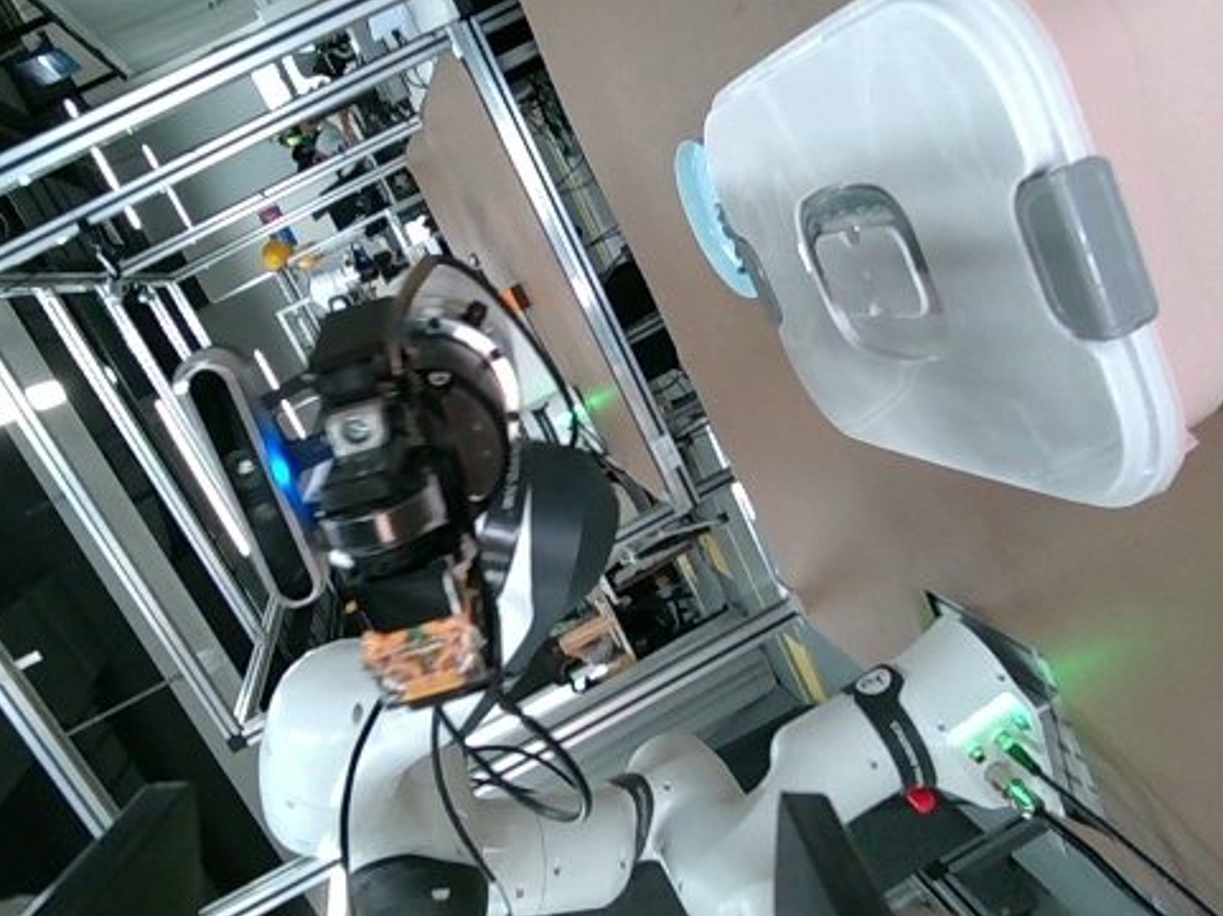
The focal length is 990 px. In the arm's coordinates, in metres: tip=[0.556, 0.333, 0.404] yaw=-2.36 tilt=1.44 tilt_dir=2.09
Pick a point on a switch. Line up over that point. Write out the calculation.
Switch: at (423, 655)
Spot straight below the gripper: right of the image
Error right in the image ≈ -0.043 m
Error up in the image ≈ -0.337 m
Image right, in the arm's axes = (cos(yaw), sin(yaw)) = (cos(-2.36), sin(-2.36)) = (-0.710, -0.704)
Image up, in the arm's axes = (-sin(yaw), cos(yaw)) = (0.704, -0.710)
Move = error right · image right + error up · image up = -0.043 · (-0.710, -0.704) + (-0.337) · (0.704, -0.710) = (-0.207, 0.270) m
Goal = tip + move = (0.556, 0.333) + (-0.207, 0.270) = (0.349, 0.603) m
Distance to move = √((-0.207)² + 0.270²) = 0.340 m
Lined up to begin with (within 0.02 m)? 0.340 ≥ 0.02, so no
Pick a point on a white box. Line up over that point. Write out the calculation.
White box: at (962, 248)
Spot straight below the gripper: right of the image
Error right in the image ≈ -0.079 m
Error up in the image ≈ -0.223 m
Image right, in the arm's axes = (cos(yaw), sin(yaw)) = (cos(-2.36), sin(-2.36)) = (-0.710, -0.704)
Image up, in the arm's axes = (-sin(yaw), cos(yaw)) = (0.704, -0.710)
Move = error right · image right + error up · image up = -0.079 · (-0.710, -0.704) + (-0.223) · (0.704, -0.710) = (-0.101, 0.214) m
Goal = tip + move = (0.556, 0.333) + (-0.101, 0.214) = (0.455, 0.547) m
Distance to move = √((-0.101)² + 0.214²) = 0.237 m
Lined up to begin with (within 0.02 m)? 0.237 ≥ 0.02, so no
